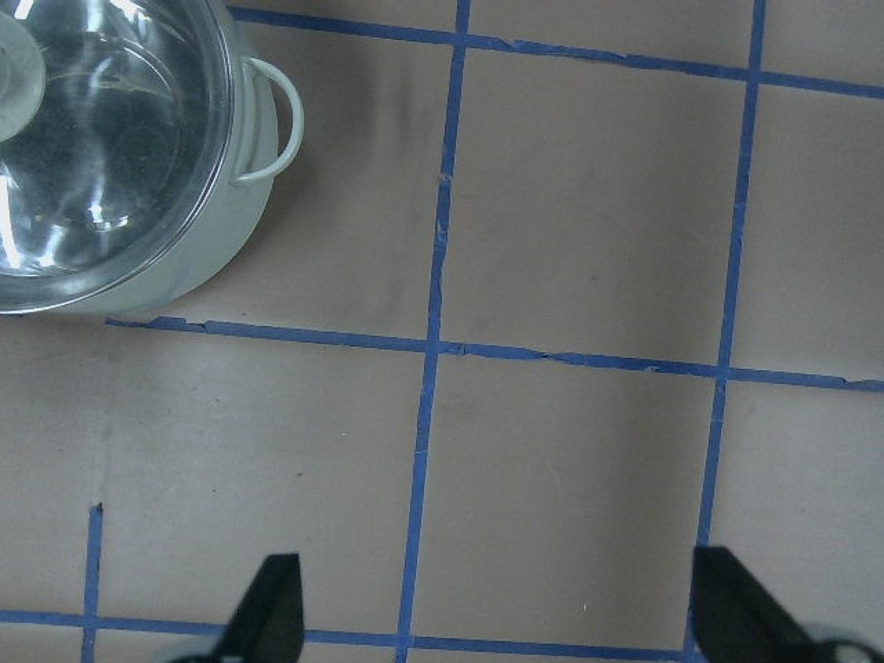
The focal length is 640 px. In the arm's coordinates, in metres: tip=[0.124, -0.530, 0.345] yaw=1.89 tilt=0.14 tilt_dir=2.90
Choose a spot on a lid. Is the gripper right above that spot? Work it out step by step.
Lid: pixel (115, 86)
Going straight down, the gripper lands at: (432, 414)
Gap right in the image ≈ -0.193 m
Gap up in the image ≈ 0.218 m
Image right, in the arm's axes = (cos(yaw), sin(yaw)) = (cos(1.89), sin(1.89)) = (-0.314, 0.949)
Image up, in the arm's axes = (-sin(yaw), cos(yaw)) = (-0.949, -0.314)
Move = gap right × image right + gap up × image up = -0.193 × (-0.314, 0.949) + 0.218 × (-0.949, -0.314) = (-0.146, -0.252) m
New position = tip + move = (0.124, -0.530) + (-0.146, -0.252) = (-0.022, -0.782) m
Length of the move = √((-0.146)² + (-0.252)²) = 0.291 m
Lined up (within 0.02 m)? 0.291 ≥ 0.02, so no
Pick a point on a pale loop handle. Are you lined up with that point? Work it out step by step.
Pale loop handle: pixel (258, 65)
Going straight down, the gripper lands at: (432, 414)
Gap right in the image ≈ -0.100 m
Gap up in the image ≈ 0.216 m
Image right, in the arm's axes = (cos(yaw), sin(yaw)) = (cos(1.89), sin(1.89)) = (-0.314, 0.949)
Image up, in the arm's axes = (-sin(yaw), cos(yaw)) = (-0.949, -0.314)
Move = gap right × image right + gap up × image up = -0.100 × (-0.314, 0.949) + 0.216 × (-0.949, -0.314) = (-0.174, -0.163) m
New position = tip + move = (0.124, -0.530) + (-0.174, -0.163) = (-0.050, -0.693) m
Length of the move = √((-0.174)² + (-0.163)²) = 0.238 m
Lined up (within 0.02 m)? 0.238 ≥ 0.02, so no
